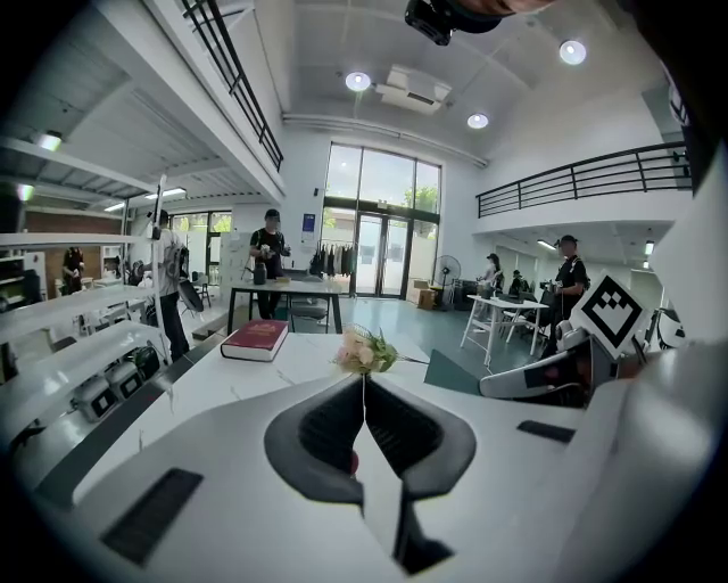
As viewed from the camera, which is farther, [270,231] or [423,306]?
[423,306]

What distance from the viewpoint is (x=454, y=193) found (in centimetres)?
450.8

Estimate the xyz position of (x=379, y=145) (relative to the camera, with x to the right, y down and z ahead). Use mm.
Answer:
(501, -4013, 4078)

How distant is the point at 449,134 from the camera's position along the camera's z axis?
3.856 m

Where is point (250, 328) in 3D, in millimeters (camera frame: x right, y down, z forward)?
(-389, 147, 539)

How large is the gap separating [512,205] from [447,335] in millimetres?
3981

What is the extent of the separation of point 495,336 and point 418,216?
3.739m

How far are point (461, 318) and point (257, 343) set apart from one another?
430.3 cm

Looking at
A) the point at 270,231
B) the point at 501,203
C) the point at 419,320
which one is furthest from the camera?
the point at 501,203

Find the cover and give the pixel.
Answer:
(449,372)

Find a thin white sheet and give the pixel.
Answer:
(374, 494)

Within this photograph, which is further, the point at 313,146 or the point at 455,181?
the point at 455,181

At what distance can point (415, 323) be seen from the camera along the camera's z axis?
10.510ft

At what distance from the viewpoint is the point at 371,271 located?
486.9 centimetres

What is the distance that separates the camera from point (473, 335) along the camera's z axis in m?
2.697

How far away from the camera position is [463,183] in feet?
14.745

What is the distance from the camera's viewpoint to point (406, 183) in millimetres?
4579

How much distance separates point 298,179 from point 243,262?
250.1 centimetres

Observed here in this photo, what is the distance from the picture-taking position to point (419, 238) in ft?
16.025
